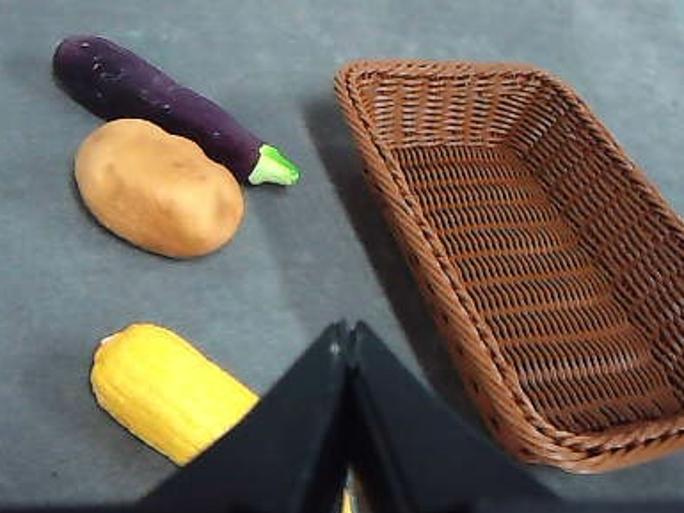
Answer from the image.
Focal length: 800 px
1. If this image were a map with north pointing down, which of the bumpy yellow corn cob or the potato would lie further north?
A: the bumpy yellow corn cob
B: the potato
A
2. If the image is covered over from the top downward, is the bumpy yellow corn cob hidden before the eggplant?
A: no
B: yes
A
